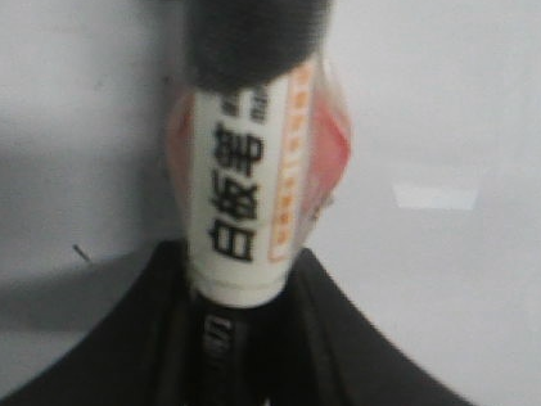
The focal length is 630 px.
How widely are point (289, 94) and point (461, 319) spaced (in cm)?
8.5

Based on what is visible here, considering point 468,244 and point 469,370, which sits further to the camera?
point 469,370

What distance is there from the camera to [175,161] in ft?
0.328

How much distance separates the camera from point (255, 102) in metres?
0.079

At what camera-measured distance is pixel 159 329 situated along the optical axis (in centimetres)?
8.9

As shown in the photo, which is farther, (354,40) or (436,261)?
(436,261)

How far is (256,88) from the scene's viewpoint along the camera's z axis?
0.078 m

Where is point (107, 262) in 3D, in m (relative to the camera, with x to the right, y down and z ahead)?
(-0.032, 0.012, 0.123)

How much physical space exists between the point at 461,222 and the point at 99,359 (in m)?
0.076

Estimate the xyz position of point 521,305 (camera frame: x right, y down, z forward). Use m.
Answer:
(0.054, 0.022, 0.142)

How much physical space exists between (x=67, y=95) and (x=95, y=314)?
4.9cm

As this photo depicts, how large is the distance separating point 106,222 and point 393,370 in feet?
0.199

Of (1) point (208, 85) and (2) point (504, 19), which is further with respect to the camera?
(2) point (504, 19)

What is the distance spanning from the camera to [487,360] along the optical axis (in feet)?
0.502

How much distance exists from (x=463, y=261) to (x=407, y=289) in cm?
1.3

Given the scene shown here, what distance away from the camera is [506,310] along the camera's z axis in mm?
143

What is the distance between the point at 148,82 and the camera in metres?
0.102

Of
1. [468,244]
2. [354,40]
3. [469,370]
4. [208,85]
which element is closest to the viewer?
[208,85]

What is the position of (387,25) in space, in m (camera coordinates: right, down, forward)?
(0.019, -0.029, 0.100)

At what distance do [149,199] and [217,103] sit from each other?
4.0 centimetres

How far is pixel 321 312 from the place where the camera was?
95 millimetres

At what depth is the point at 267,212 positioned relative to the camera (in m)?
0.089

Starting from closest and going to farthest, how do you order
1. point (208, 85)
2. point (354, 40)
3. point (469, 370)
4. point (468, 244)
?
point (208, 85)
point (354, 40)
point (468, 244)
point (469, 370)
